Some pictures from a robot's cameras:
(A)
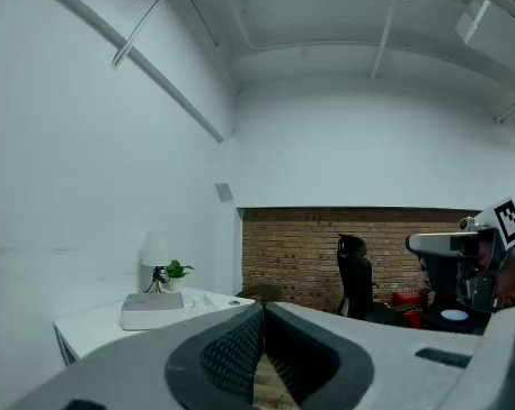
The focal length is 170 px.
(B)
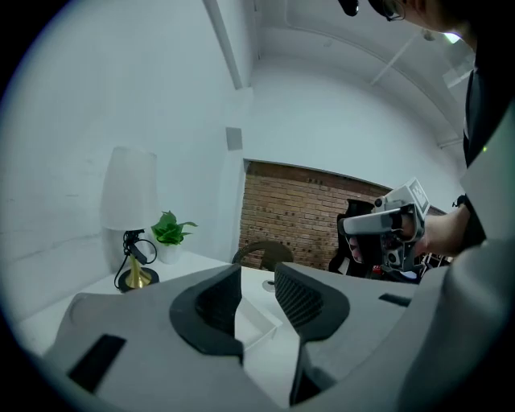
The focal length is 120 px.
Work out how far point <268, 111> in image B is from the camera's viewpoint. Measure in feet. 3.6
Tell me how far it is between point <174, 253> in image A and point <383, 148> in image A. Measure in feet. 7.3
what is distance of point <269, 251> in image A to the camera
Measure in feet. 6.0
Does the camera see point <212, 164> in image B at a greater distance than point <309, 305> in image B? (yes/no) Yes.
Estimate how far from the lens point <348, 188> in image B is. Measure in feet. 4.2
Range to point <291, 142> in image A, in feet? 5.8
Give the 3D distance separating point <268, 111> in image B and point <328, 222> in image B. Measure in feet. 4.6
